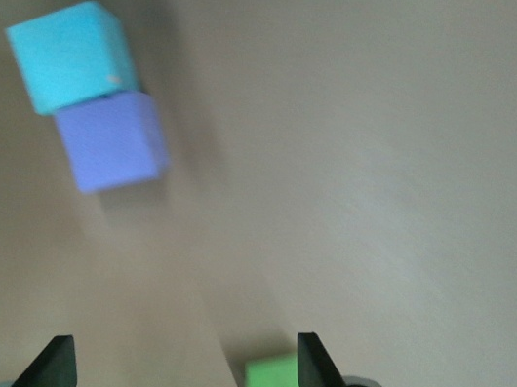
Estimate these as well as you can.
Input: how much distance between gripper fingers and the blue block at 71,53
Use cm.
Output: 20.0
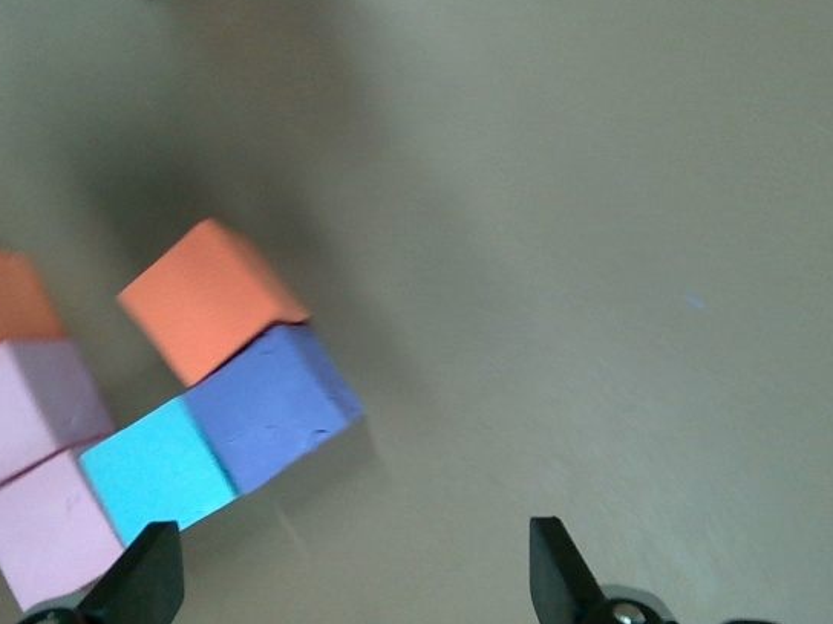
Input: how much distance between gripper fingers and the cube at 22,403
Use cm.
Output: 22.2
